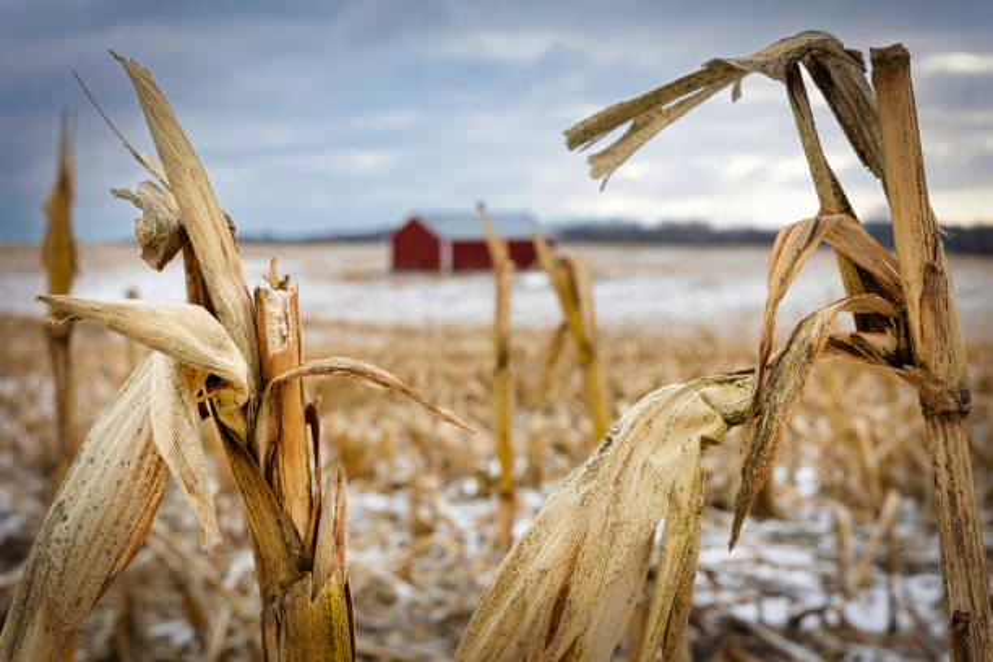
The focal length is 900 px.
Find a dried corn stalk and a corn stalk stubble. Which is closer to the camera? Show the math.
Dried corn stalk: pixel (935, 361), depth ≈ 56.0 cm
Corn stalk stubble: pixel (60, 283), depth ≈ 120.3 cm
Depths: 56.0 < 120.3
Answer: dried corn stalk
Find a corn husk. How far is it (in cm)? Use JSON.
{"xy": [202, 219], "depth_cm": 55.4}
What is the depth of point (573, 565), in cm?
52.4
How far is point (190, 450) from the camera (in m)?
0.524
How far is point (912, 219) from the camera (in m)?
0.553
